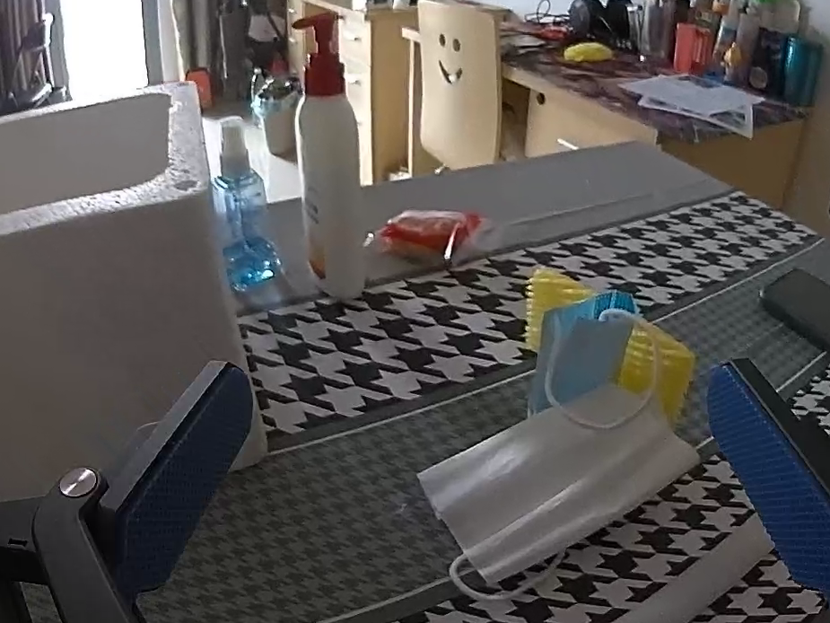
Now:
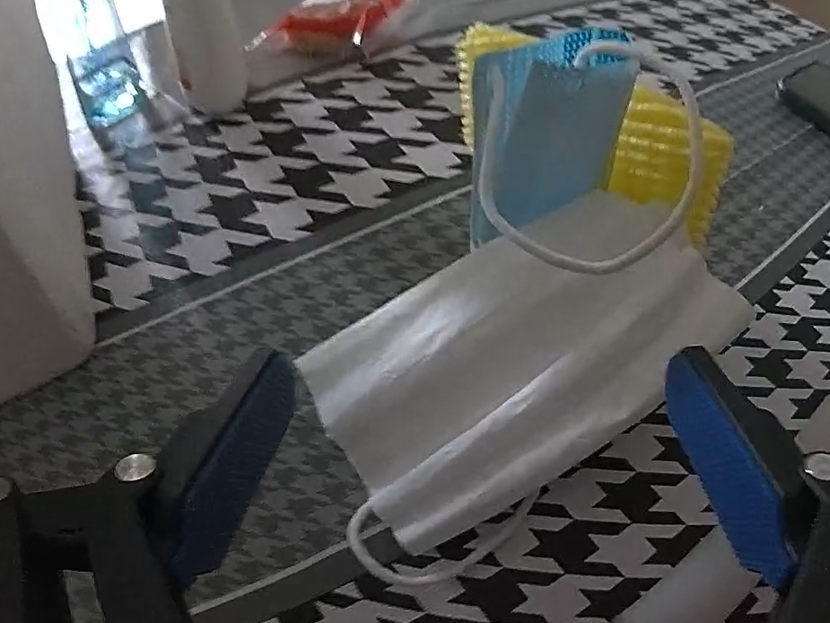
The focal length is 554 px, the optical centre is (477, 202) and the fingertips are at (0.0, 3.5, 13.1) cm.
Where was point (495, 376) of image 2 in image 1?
[541, 487]
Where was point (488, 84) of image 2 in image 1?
[551, 326]
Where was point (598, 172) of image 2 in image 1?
[612, 372]
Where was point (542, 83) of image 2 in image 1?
[581, 328]
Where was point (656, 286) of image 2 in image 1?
[638, 440]
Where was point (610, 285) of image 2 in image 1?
[611, 438]
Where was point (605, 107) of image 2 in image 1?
[617, 338]
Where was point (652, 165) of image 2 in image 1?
[645, 368]
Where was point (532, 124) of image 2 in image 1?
[575, 348]
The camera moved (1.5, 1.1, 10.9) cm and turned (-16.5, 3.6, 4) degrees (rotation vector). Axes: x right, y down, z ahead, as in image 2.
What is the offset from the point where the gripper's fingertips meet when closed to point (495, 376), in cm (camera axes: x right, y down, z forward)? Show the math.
In image 1: (541, 487)
Lens distortion: too large to triangulate
Depth ~ 12.9 cm
Right of the camera = (x - centre x) * depth / focal length = (495 - 477) * 12.9 / 554 = 0.4 cm
Down from the camera = (y - centre y) * depth / focal length = (376 - 202) * 12.9 / 554 = 4.1 cm
From the fingertips = (right, down, depth) - fingertips = (0.4, 4.1, 12.9) - (0.0, 3.5, 13.1) = (0.4, 0.6, -0.2) cm
Is that point where the fingertips would close? yes
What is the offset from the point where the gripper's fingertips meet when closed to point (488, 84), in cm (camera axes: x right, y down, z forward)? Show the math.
In image 1: (551, 326)
Lens distortion: too large to triangulate
Depth ~ 12.8 cm
Right of the camera = (x - centre x) * depth / focal length = (488 - 477) * 12.8 / 554 = 0.3 cm
Down from the camera = (y - centre y) * depth / focal length = (84 - 202) * 12.8 / 554 = -2.7 cm
From the fingertips = (right, down, depth) - fingertips = (0.3, -2.7, 12.8) - (0.0, 3.5, 13.1) = (0.3, -6.2, -0.3) cm
Is that point where the fingertips would close? no
